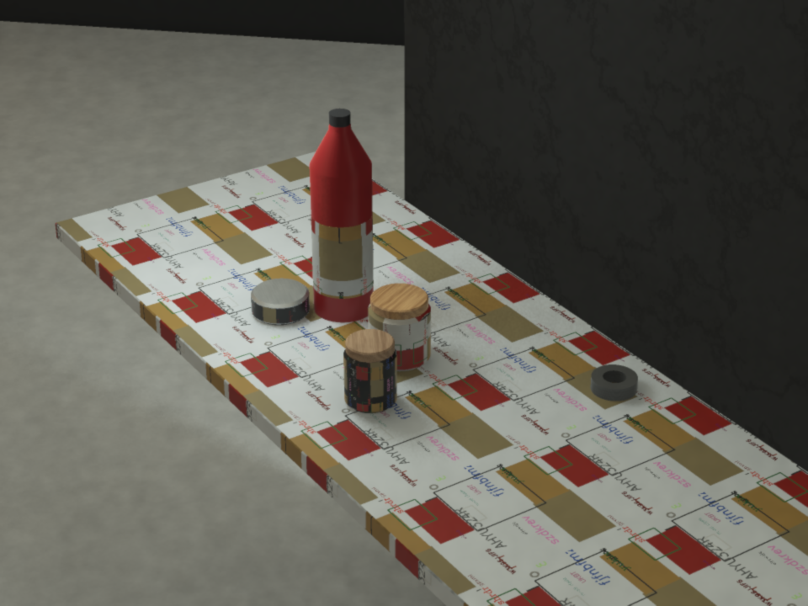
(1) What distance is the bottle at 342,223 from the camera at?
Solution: 2.50m
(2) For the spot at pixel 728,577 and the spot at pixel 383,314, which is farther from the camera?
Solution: the spot at pixel 383,314
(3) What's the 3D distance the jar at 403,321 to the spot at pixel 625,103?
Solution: 0.50m
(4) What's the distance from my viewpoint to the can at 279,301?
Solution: 2.56m
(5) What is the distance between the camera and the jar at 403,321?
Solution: 2.42m
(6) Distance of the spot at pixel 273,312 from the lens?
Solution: 2.56m
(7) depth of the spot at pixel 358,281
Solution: 2.55m
